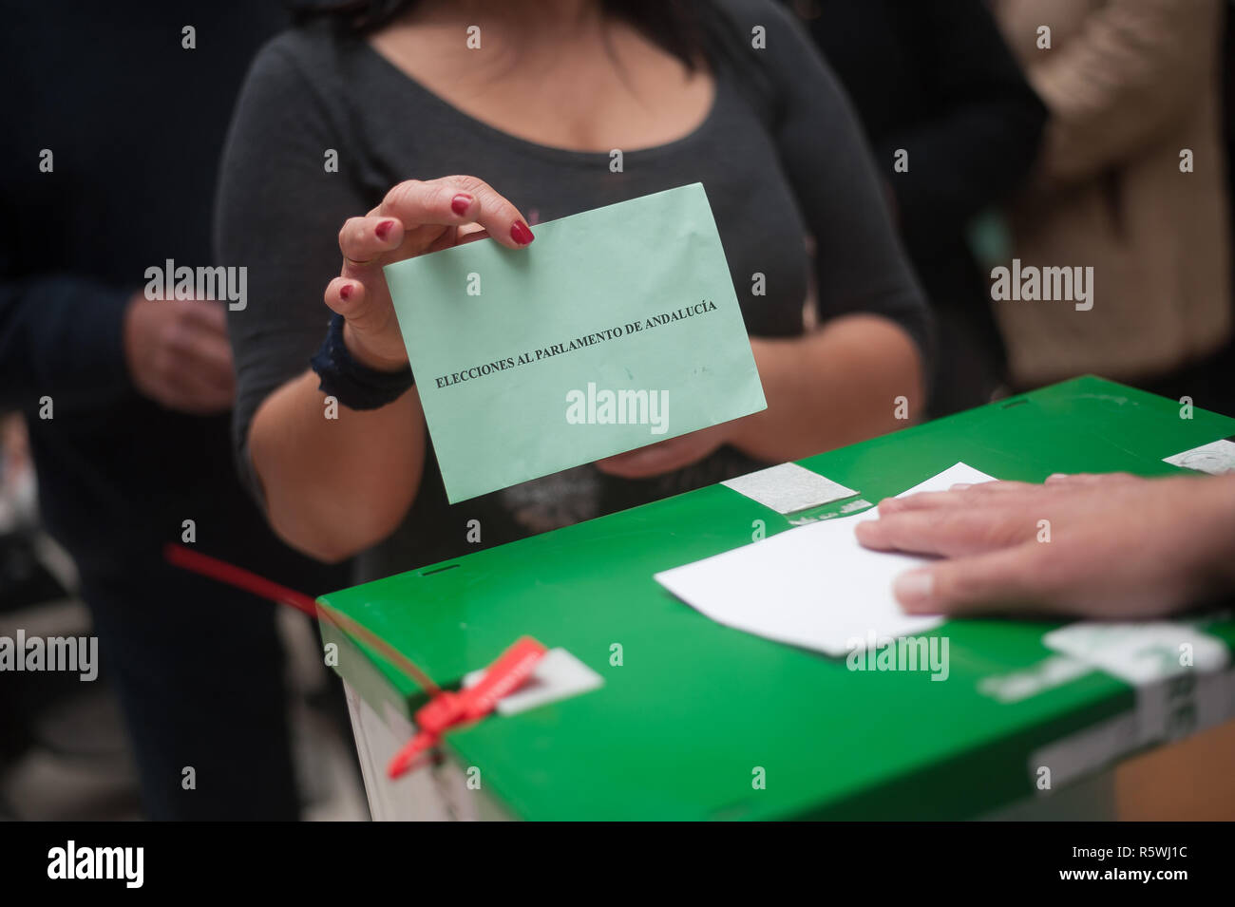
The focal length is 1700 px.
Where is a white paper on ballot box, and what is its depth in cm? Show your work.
Position in the image: (811, 581)
Endpoints: (674, 594), (992, 481)
Apparent span = √((992 - 674)² + (594 - 481)²) = 337 px
Physical span ≈ 15.3 cm
Distance = focal length × physical span / apparent span = 1700 × 15.3 / 337 = 77.2 cm
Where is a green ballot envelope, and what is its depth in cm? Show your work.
Position in the image: (575, 342)
Endpoints: (419, 387), (733, 293)
Apparent span = √((733 - 419)² + (387 - 293)²) = 328 px
Physical span ≈ 15.8 cm
Distance = focal length × physical span / apparent span = 1700 × 15.8 / 328 = 81.9 cm
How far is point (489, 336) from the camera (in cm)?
80.4
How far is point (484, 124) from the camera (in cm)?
99.7
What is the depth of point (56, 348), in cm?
121.7
